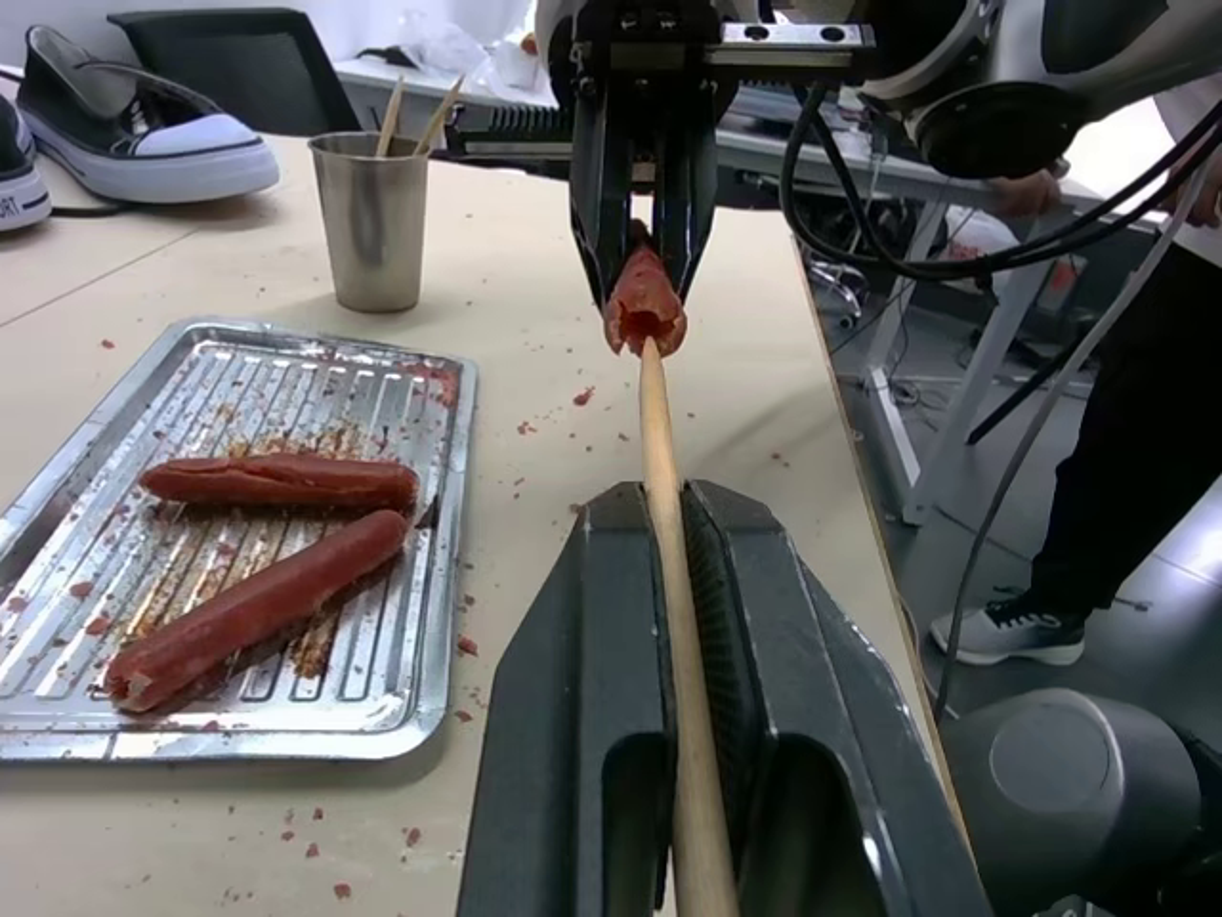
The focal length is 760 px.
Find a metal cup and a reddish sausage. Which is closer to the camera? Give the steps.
Metal cup: at (369, 218), depth ≈ 40.7 cm
Reddish sausage: at (644, 304), depth ≈ 15.0 cm
Compare the depths: 15.0 < 40.7
Closer to the camera: reddish sausage
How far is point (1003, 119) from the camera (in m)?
0.299
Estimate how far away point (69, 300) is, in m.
0.398
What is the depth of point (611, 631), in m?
0.067
